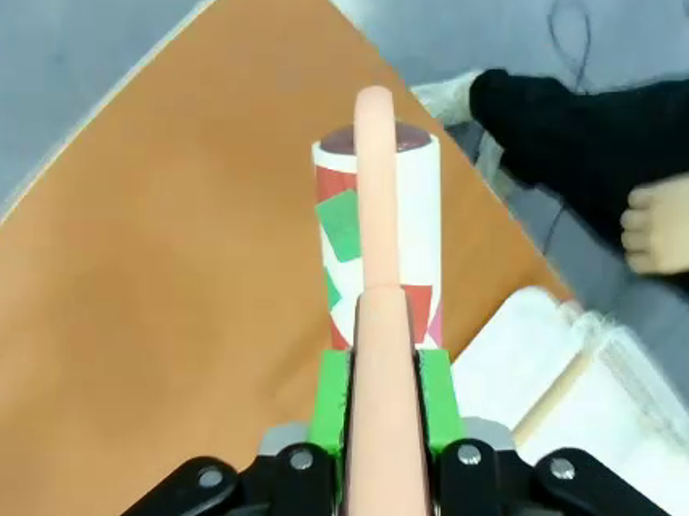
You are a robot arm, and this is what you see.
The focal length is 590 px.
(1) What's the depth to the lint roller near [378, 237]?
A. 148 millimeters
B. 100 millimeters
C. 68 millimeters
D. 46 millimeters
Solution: A
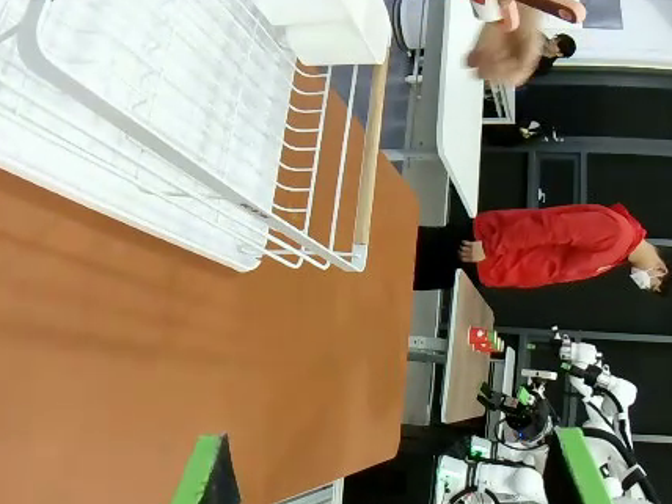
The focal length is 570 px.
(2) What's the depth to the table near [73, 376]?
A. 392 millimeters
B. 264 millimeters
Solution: A
